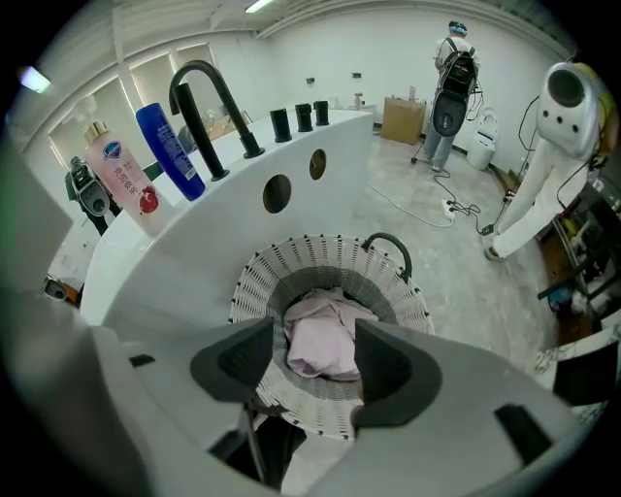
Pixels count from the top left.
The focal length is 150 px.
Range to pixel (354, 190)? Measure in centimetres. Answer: about 85 centimetres
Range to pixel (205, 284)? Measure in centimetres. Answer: about 30 centimetres
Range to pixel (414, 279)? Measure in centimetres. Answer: about 67 centimetres
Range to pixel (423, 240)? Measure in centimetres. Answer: about 79 centimetres
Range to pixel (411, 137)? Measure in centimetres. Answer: about 173 centimetres
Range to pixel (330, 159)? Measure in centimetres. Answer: about 51 centimetres
